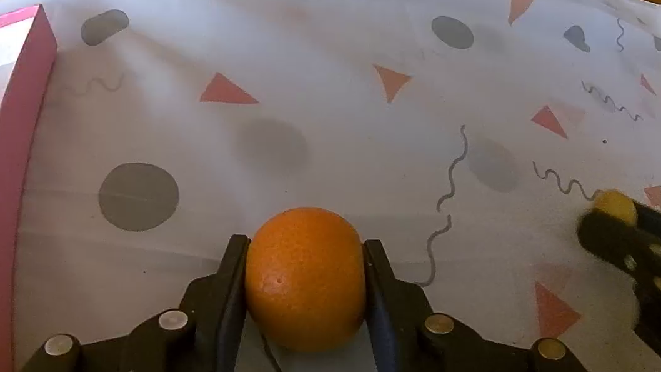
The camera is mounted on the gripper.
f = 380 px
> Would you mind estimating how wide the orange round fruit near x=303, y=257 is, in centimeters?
3.1
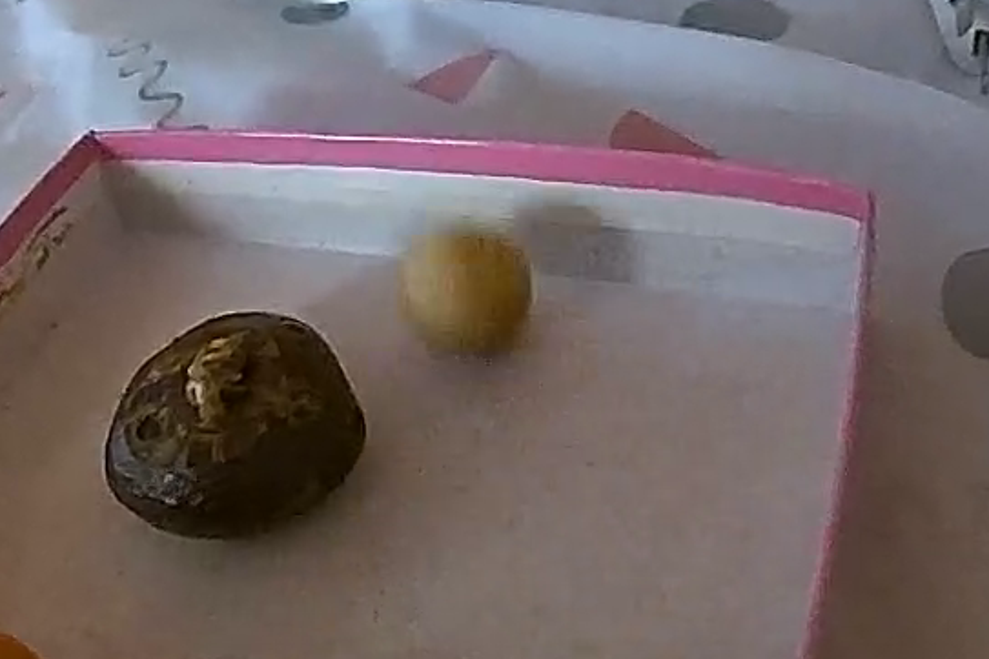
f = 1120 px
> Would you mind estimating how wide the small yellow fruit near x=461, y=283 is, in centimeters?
2.6
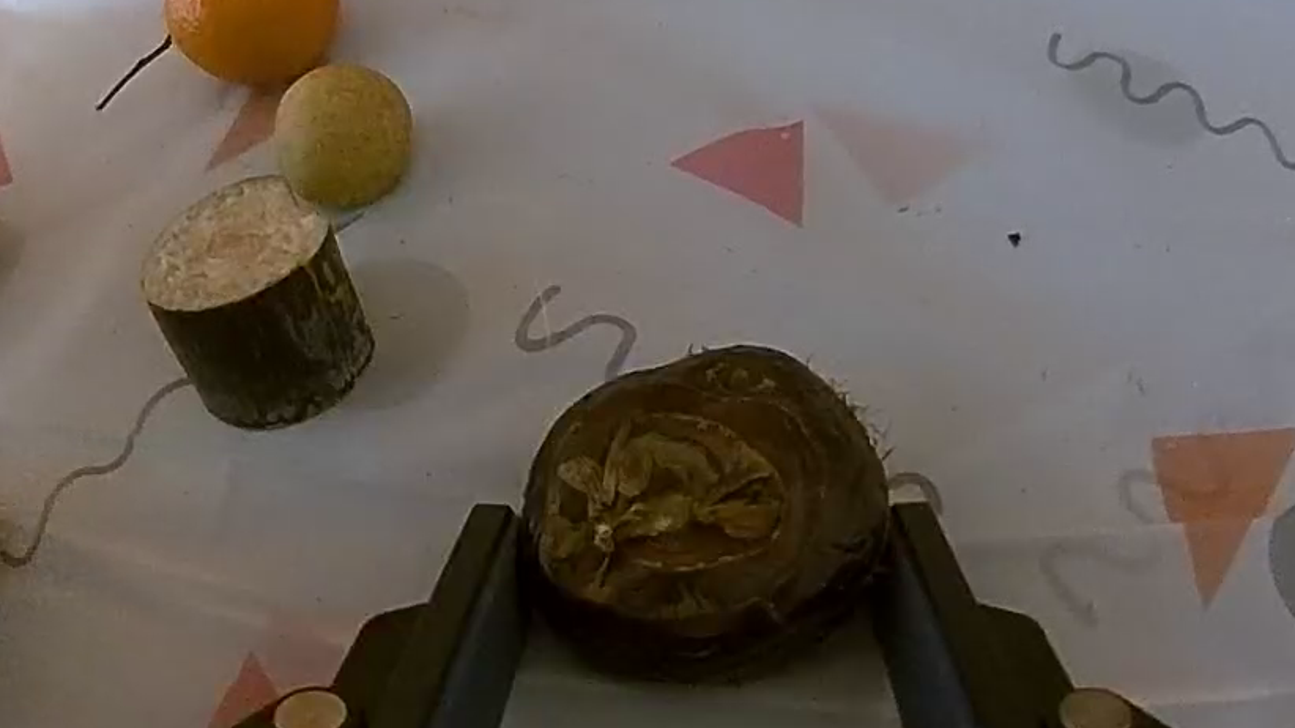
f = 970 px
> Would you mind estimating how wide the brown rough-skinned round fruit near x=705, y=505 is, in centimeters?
4.4
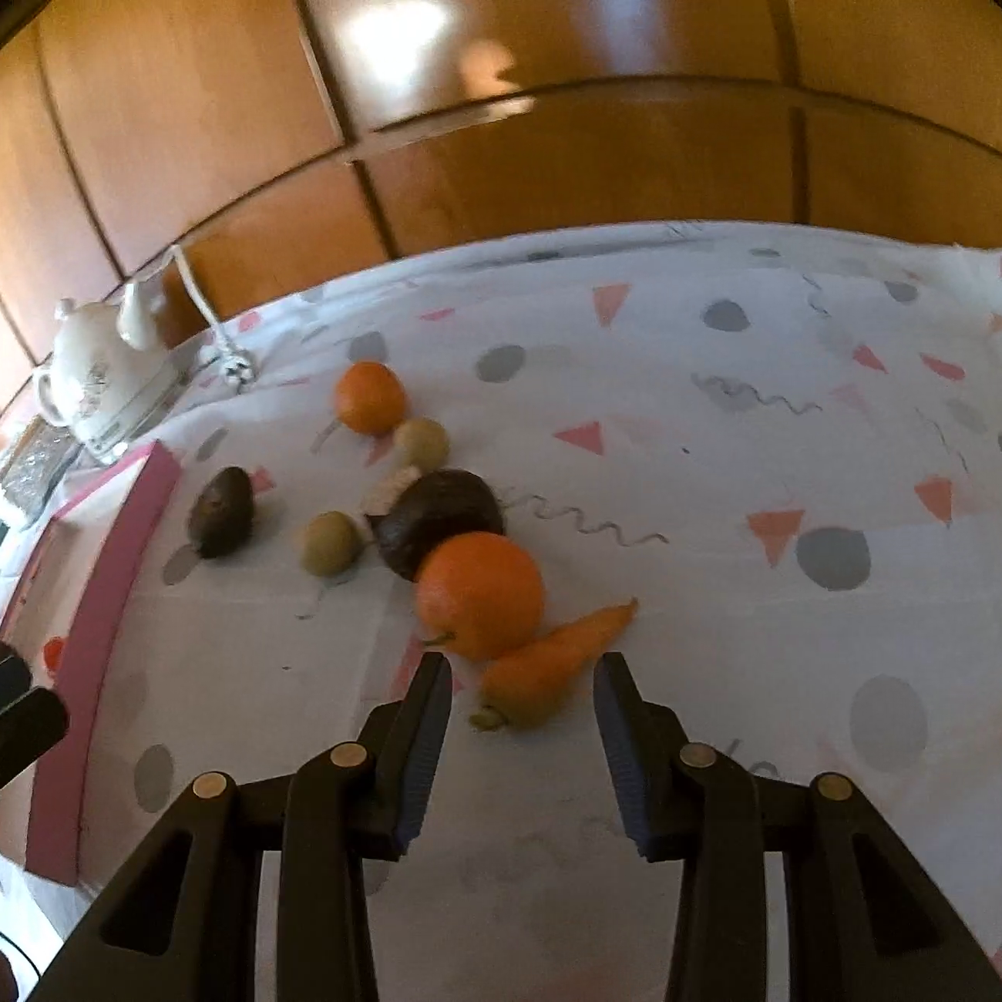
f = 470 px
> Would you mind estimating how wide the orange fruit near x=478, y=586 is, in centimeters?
3.8
